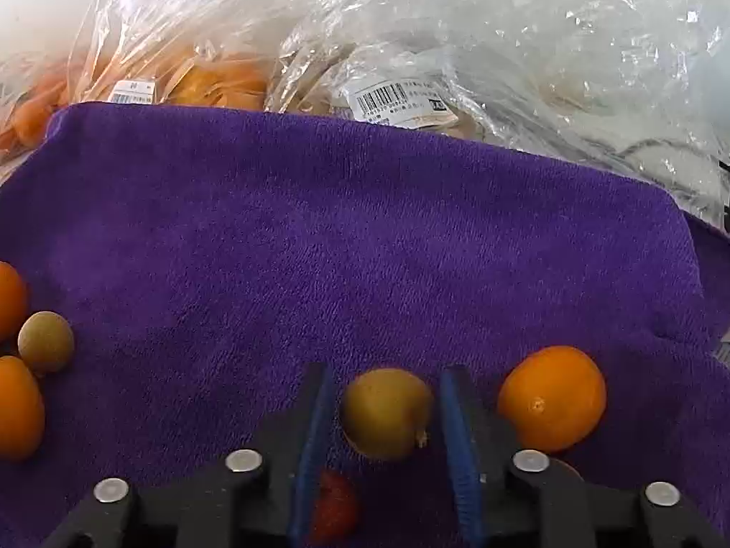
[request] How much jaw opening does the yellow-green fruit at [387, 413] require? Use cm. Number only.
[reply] 2.3
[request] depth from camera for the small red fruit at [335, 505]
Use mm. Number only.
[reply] 103
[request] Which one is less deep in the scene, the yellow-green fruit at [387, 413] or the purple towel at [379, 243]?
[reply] yellow-green fruit
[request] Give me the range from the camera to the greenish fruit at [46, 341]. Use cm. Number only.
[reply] 13.1
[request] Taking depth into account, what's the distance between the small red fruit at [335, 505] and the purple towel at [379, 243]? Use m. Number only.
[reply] 0.106
